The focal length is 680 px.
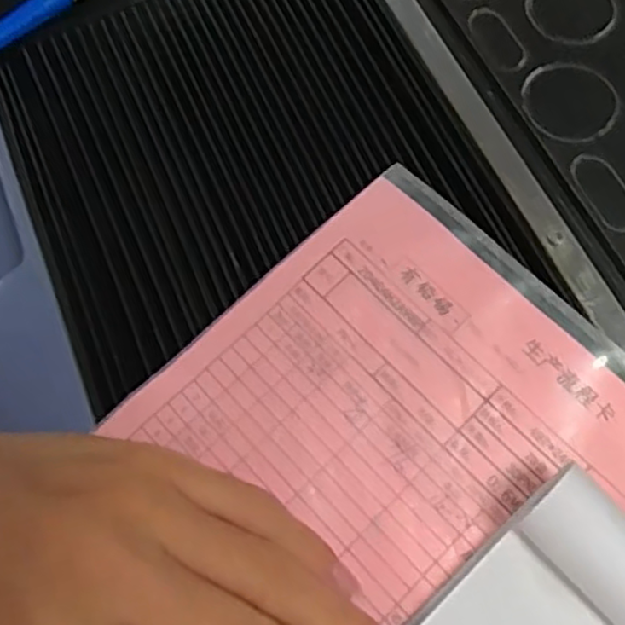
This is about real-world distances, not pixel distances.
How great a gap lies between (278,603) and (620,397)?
133 mm

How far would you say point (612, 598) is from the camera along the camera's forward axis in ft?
0.638

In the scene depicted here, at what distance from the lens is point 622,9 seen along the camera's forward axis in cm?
30.5

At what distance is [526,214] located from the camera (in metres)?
0.267

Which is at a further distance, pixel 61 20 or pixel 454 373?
pixel 61 20

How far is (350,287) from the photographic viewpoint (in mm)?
254

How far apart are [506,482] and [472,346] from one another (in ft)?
0.158

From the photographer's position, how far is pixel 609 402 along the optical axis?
9.18 inches

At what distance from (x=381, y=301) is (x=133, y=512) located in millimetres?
112

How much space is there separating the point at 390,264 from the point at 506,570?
11.1 centimetres

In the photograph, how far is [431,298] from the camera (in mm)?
251

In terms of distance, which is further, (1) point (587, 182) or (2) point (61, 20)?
(2) point (61, 20)

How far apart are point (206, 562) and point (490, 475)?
0.322 ft

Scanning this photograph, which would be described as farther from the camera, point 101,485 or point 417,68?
point 417,68

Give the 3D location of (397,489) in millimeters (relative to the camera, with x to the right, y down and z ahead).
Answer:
(29, 59, 232)

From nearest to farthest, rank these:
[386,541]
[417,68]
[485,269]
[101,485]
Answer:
[101,485] → [386,541] → [485,269] → [417,68]

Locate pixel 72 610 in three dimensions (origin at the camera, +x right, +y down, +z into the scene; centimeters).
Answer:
(-5.7, 7.1, 17.0)

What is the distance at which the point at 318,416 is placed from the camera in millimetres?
240

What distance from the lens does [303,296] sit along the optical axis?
25.4cm

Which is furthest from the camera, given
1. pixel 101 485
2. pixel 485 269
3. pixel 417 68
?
pixel 417 68

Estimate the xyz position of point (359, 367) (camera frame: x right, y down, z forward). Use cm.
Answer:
(1.7, 1.9, 24.5)

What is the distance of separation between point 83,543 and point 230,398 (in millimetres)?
77

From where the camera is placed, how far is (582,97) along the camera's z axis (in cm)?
28.5
